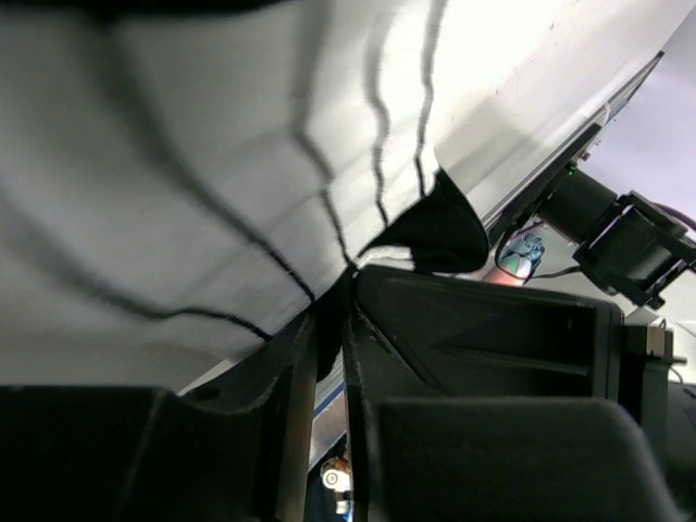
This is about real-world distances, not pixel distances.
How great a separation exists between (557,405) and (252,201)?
0.07m

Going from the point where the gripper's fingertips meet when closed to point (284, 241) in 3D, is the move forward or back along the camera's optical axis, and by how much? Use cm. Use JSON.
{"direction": "back", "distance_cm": 4.0}

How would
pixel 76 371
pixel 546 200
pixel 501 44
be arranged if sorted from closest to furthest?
pixel 76 371 → pixel 501 44 → pixel 546 200

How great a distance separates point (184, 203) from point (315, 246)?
0.06 metres

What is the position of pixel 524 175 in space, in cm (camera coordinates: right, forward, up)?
(15.0, 35.6, 7.4)

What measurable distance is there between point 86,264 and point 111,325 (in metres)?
0.02

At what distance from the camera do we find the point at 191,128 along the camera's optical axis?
63 mm

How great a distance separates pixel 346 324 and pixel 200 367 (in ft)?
0.14

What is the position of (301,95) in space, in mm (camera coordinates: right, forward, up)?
(-8, 76, 30)

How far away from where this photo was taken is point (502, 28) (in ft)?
0.40

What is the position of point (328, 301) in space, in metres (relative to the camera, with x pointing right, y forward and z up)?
(-0.006, 0.153, -0.014)

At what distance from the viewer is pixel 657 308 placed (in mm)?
381

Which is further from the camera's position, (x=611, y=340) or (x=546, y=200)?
(x=546, y=200)

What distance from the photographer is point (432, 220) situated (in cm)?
16.7

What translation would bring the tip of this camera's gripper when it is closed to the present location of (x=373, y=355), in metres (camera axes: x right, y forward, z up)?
(0.012, -0.052, -0.003)

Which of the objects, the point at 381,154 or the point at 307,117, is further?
the point at 381,154

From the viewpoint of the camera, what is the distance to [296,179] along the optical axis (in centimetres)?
9.4

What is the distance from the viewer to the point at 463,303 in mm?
143

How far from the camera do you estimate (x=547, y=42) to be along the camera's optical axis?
16.4 centimetres

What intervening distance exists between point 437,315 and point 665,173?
0.68 metres

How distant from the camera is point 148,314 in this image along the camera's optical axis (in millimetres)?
87

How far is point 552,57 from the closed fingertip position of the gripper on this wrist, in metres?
0.15

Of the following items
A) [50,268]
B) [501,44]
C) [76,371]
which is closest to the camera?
[50,268]

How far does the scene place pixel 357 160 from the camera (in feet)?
0.36

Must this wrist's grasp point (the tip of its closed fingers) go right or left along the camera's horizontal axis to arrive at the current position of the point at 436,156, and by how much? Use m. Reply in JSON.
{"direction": "right", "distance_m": 0.039}

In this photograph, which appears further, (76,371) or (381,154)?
(381,154)

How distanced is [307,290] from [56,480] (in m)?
0.12
